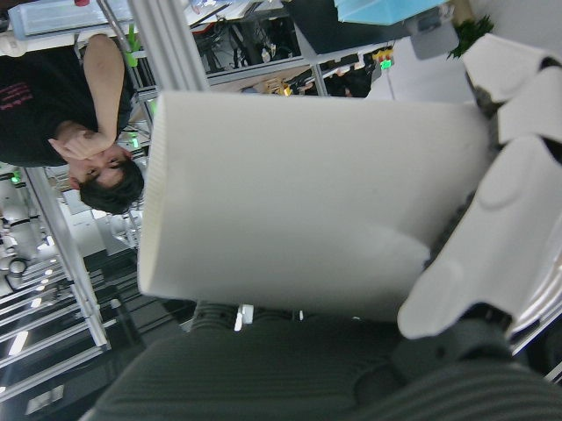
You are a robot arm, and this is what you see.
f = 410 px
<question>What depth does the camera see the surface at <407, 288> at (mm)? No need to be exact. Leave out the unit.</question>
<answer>108</answer>
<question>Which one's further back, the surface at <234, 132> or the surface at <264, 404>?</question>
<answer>surface at <234, 132></answer>
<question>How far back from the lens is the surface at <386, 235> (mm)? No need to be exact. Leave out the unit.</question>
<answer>100</answer>
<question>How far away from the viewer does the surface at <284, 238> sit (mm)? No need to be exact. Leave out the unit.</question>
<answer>99</answer>
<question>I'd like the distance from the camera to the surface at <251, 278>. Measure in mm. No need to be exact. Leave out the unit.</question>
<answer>106</answer>
